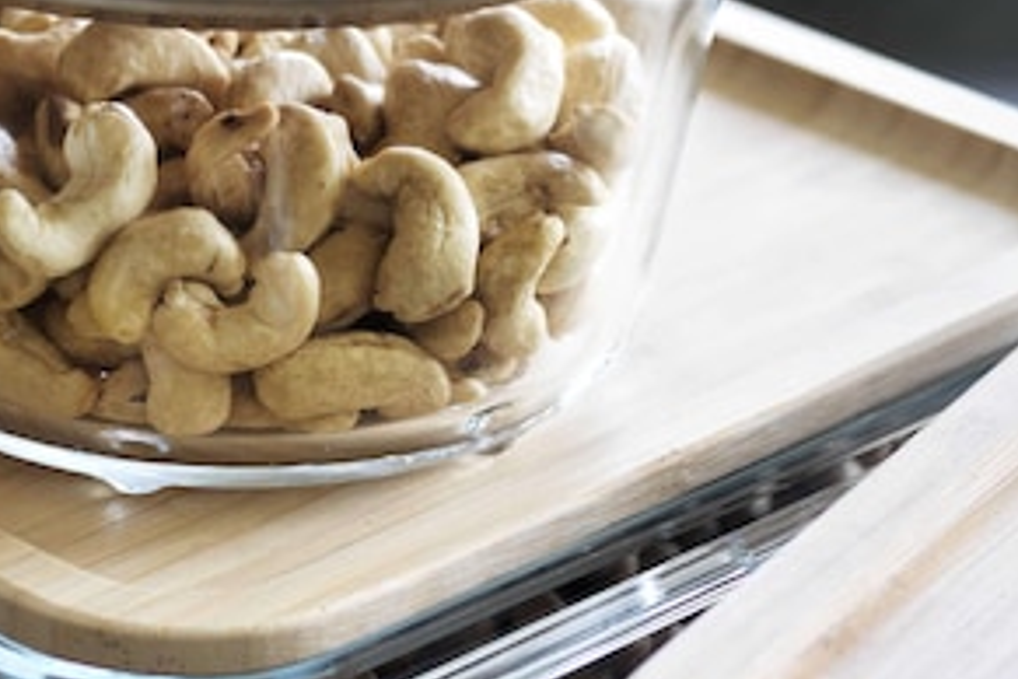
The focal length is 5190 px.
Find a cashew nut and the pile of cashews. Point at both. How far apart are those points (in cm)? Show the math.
Cashew nut: at (351, 379), depth ≈ 66.4 cm
Pile of cashews: at (232, 208), depth ≈ 65.9 cm
Offset in the image plane ≈ 2.7 cm
Depth offset = 66.4 - 65.9 = 0.5 cm
Straight-line distance = √(offset in the image plane² + depth offset²) = √(2.7² + 0.5²) = 2.7 cm
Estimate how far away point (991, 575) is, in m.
0.644
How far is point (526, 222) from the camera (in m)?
0.665
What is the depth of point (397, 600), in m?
0.655
